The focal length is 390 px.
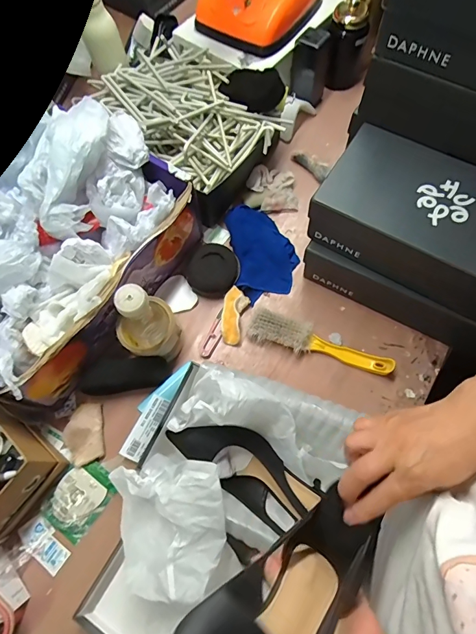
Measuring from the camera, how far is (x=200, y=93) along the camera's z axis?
2.195 ft

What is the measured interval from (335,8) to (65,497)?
925mm

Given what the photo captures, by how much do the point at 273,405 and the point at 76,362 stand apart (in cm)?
29.8

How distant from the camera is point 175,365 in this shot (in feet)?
2.041

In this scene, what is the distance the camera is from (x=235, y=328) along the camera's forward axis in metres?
0.620

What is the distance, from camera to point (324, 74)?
77.4cm

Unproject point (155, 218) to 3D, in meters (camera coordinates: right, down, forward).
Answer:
(-0.119, -0.144, 0.563)

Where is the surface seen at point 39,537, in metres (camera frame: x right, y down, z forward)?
(-0.280, 0.312, 0.546)

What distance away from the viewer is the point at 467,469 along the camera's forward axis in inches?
12.25

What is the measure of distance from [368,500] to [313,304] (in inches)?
14.55

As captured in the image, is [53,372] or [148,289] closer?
[53,372]

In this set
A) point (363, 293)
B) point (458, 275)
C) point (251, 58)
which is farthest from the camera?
point (251, 58)

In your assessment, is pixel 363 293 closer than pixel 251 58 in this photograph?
Yes

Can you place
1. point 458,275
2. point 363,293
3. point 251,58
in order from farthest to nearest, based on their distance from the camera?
1. point 251,58
2. point 363,293
3. point 458,275

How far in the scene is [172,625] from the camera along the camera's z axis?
506 millimetres

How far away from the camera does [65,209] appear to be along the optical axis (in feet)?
1.698

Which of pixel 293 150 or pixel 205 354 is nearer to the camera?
pixel 205 354

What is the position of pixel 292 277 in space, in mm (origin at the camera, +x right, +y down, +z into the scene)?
(95, -69, 674)

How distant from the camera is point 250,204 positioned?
0.732 meters

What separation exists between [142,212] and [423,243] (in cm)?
38.6

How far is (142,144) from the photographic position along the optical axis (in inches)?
22.61

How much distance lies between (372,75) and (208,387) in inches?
17.86

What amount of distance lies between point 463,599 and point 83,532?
490 mm
